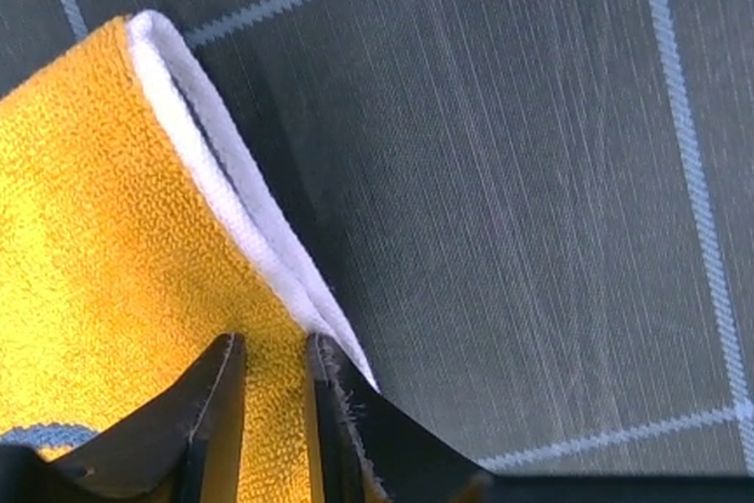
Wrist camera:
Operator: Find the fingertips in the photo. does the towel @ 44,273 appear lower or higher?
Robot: higher
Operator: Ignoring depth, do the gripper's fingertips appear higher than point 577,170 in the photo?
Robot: no
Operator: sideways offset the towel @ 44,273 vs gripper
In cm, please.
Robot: 5 left
